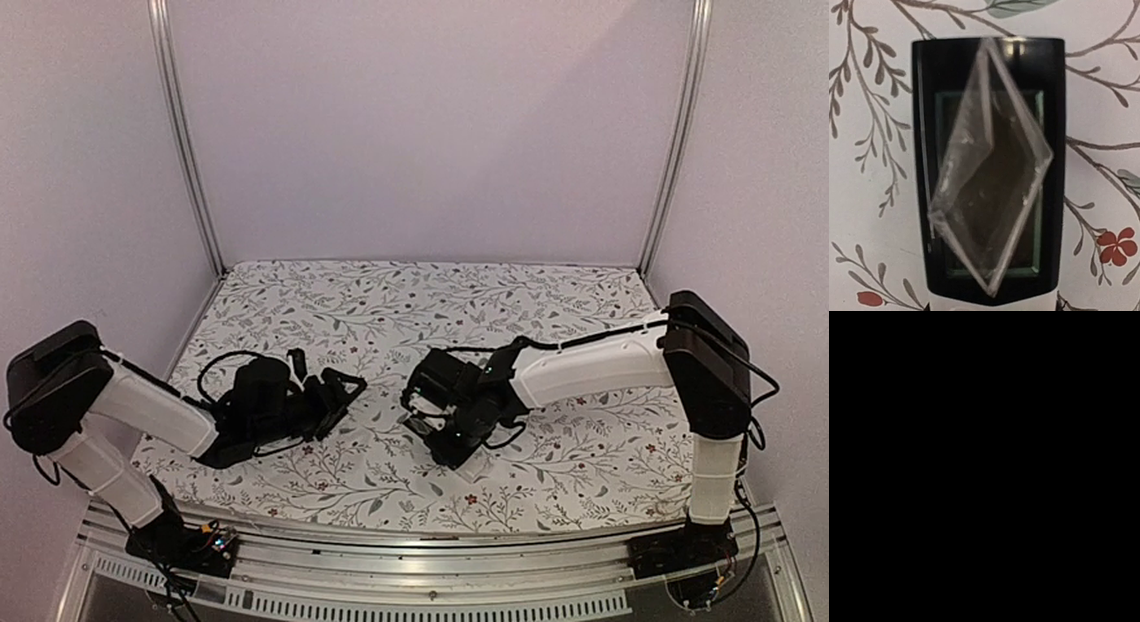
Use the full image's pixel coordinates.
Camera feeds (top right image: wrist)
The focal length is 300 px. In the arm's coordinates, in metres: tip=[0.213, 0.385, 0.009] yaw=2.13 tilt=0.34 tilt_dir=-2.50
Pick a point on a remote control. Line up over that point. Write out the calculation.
Remote control: pixel (1036, 234)
Spot straight below the gripper: (993, 302)
Gap right in the image ≈ 0.009 m
Gap up in the image ≈ 0.041 m
Image right, in the arm's axes = (cos(yaw), sin(yaw)) = (cos(2.13), sin(2.13)) = (-0.531, 0.848)
Image up, in the arm's axes = (-sin(yaw), cos(yaw)) = (-0.848, -0.531)
Move = gap right * image right + gap up * image up = 0.009 * (-0.531, 0.848) + 0.041 * (-0.848, -0.531) = (-0.040, -0.014) m
New position = tip + move = (0.213, 0.385) + (-0.040, -0.014) = (0.173, 0.371) m
Length of the move = sqrt((-0.040)^2 + (-0.014)^2) = 0.042 m
Lined up before the move (within 0.02 m)? 0.042 >= 0.02, so no
